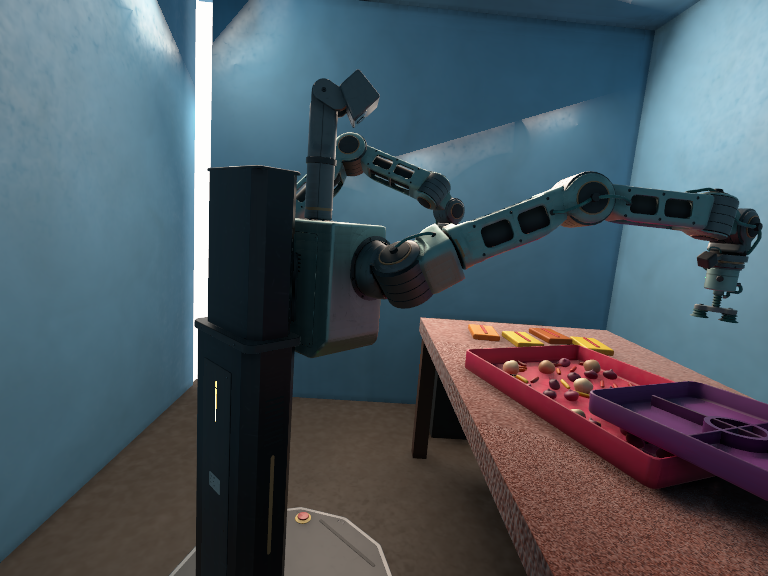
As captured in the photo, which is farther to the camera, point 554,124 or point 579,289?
point 579,289

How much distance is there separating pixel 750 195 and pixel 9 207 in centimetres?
267.4

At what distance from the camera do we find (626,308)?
2494 mm

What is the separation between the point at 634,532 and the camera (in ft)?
2.164

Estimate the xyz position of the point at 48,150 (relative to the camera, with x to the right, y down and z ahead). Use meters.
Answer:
(-1.113, -0.456, 1.397)

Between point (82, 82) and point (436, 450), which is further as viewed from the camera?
point (436, 450)

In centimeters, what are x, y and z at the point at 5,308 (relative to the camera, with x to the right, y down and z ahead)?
(-114.5, 6.2, 127.4)

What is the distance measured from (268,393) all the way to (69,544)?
4.105 ft

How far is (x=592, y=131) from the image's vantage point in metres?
2.490

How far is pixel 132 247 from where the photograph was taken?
6.351ft

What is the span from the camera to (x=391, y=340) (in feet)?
8.703

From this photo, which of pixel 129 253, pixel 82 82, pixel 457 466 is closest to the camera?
pixel 82 82

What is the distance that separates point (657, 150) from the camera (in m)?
2.320

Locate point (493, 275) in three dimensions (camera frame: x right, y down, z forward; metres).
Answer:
(0.678, -0.077, 2.608)

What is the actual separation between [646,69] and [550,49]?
22.84 inches

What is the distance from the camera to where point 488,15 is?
237.2cm

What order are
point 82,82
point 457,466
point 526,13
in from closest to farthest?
point 82,82 < point 457,466 < point 526,13

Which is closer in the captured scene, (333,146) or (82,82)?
(333,146)

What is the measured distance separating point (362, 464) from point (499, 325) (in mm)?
934

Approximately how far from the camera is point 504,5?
2274 mm

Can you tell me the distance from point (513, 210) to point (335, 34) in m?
2.118

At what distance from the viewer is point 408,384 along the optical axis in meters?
2.702

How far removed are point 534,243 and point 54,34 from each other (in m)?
2.406
